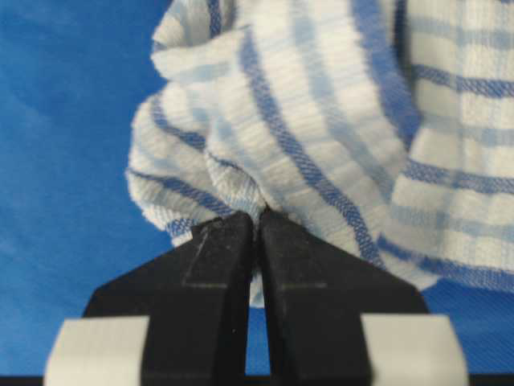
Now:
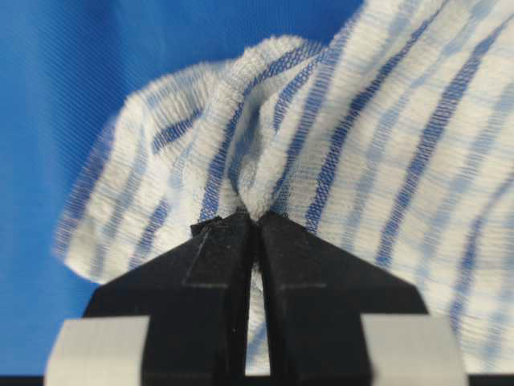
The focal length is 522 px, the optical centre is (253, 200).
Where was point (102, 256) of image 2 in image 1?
out of view
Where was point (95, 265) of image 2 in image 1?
out of view
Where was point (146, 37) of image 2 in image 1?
out of view
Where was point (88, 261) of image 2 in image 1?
out of view
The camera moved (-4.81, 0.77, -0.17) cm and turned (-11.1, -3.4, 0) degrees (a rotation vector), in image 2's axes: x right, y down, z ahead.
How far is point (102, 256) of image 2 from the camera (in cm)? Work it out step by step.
Match in image 1: out of view, so can't triangulate
Depth by eye ≈ 18.6 cm
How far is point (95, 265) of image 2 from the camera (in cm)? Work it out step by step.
Match in image 1: out of view, so can't triangulate
Depth by eye ≈ 18.6 cm
